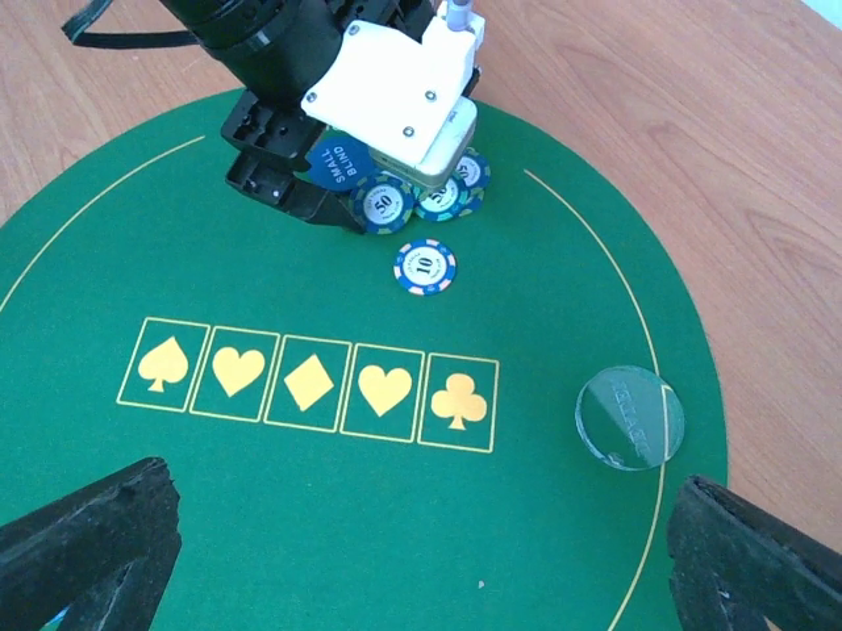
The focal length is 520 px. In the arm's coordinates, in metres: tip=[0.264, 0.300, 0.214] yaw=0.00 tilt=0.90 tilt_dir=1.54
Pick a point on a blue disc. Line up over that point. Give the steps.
Blue disc: pixel (425, 263)
Going straight down, the gripper lands at: (421, 521)
Offset right in the image ≈ 0.003 m
Offset up in the image ≈ 0.157 m
Image right, in the arm's axes = (cos(yaw), sin(yaw)) = (cos(0.00), sin(0.00)) = (1.000, 0.000)
Image up, in the arm's axes = (-sin(yaw), cos(yaw)) = (0.000, 1.000)
Move = offset right × image right + offset up × image up = 0.003 × (1.000, 0.000) + 0.157 × (0.000, 1.000) = (0.003, 0.157) m
New position = tip + move = (0.264, 0.300) + (0.003, 0.157) = (0.267, 0.457) m
Length of the move = √(0.003² + 0.157²) = 0.157 m
Already lined up (within 0.02 m)? 0.157 ≥ 0.02, so no
